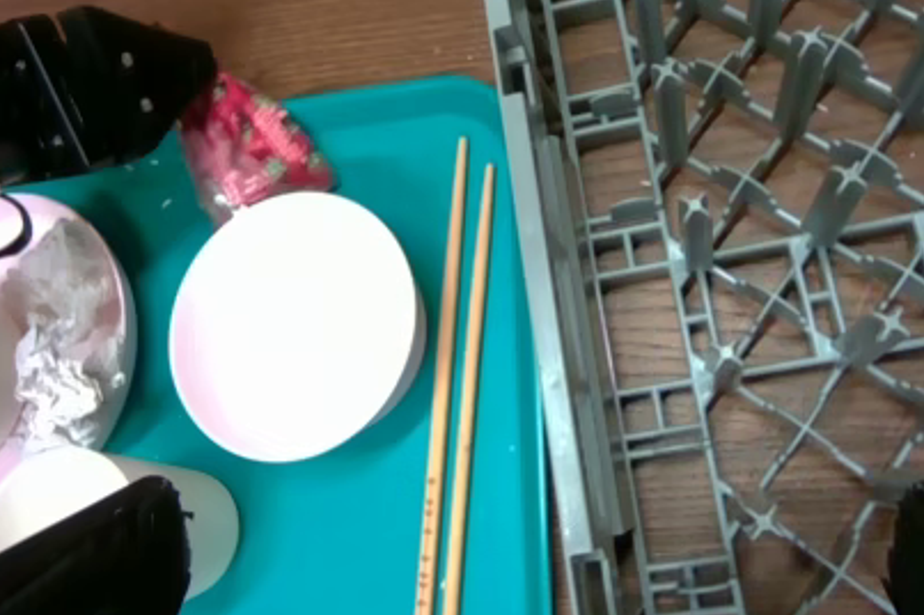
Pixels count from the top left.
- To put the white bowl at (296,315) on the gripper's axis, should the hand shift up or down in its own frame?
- down
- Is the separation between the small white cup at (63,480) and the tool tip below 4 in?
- no
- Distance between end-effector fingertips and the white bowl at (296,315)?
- 299 mm
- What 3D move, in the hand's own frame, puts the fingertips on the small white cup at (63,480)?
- 190 mm to the left / 136 mm down / 156 mm forward
